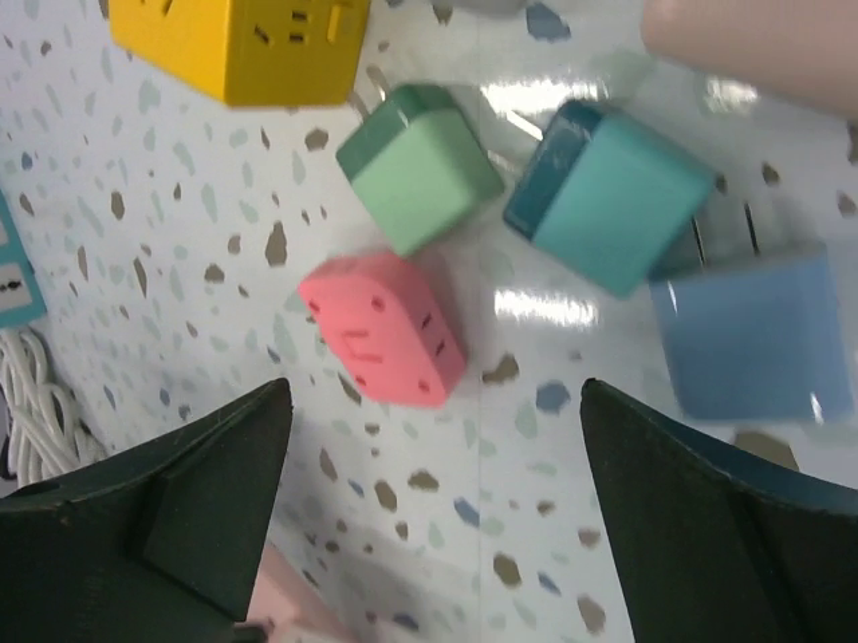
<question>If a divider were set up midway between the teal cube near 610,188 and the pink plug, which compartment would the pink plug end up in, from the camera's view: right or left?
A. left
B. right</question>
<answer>A</answer>
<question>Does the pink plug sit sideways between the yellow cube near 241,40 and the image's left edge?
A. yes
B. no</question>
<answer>B</answer>
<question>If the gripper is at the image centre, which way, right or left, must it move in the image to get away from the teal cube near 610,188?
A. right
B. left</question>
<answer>B</answer>
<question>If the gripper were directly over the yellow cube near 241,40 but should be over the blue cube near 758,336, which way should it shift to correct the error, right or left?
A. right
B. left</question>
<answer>A</answer>
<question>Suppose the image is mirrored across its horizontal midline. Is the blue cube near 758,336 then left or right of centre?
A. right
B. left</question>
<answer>A</answer>
